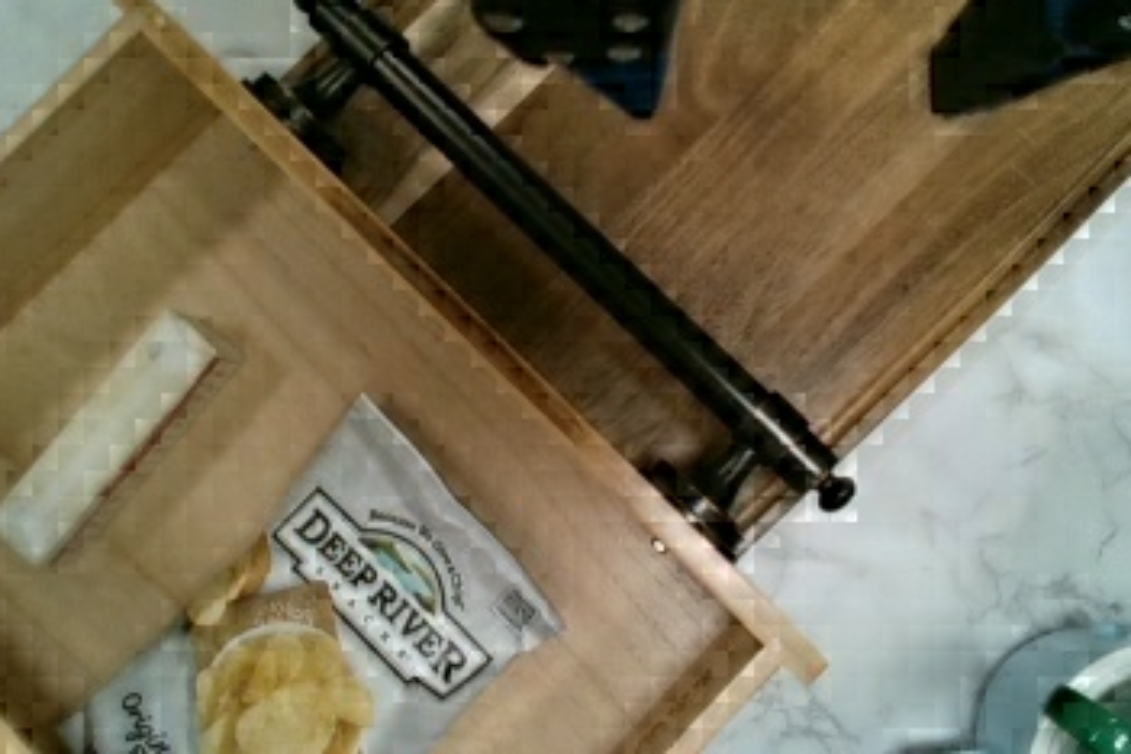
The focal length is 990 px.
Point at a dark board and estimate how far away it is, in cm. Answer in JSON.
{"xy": [887, 240], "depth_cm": 45.6}
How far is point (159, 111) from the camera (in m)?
0.432
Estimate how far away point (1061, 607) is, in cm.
45.0
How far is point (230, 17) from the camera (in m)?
0.499
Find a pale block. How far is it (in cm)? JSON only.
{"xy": [107, 439], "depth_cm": 41.6}
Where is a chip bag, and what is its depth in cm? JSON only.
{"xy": [368, 604], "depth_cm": 40.0}
